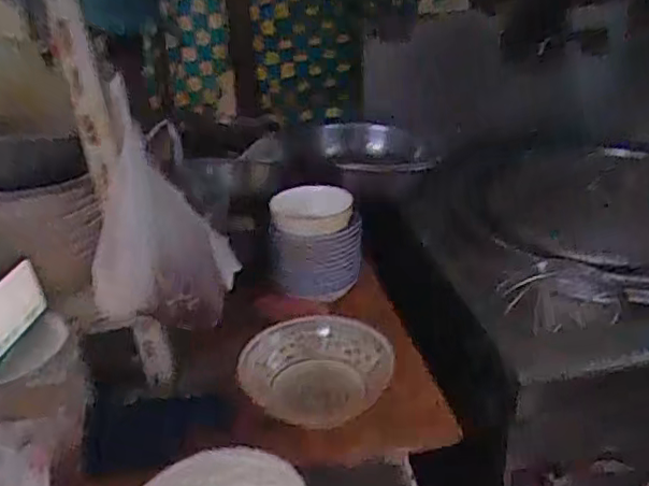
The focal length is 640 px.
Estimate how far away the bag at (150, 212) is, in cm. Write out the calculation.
Opposite edges: (121, 76), (100, 314)
Actual size ≈ 27.8 cm
Apparent size = √((121 - 100)² + (314 - 76)²) = 239 px
Distance from the camera = focal length × actual size / apparent size = 640 × 27.8 / 239 = 74.4 cm
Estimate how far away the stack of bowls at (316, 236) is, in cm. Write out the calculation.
Opposite edges: (318, 184), (318, 301)
Actual size ≈ 18.4 cm
Apparent size = 301 - 184 = 117 px
Distance from the camera = focal length × actual size / apparent size = 640 × 18.4 / 117 = 100.6 cm
